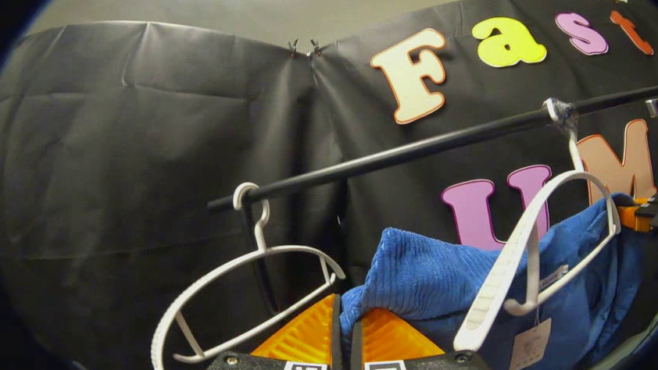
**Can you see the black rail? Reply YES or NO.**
YES

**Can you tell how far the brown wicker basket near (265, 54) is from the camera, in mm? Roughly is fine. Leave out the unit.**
not in view

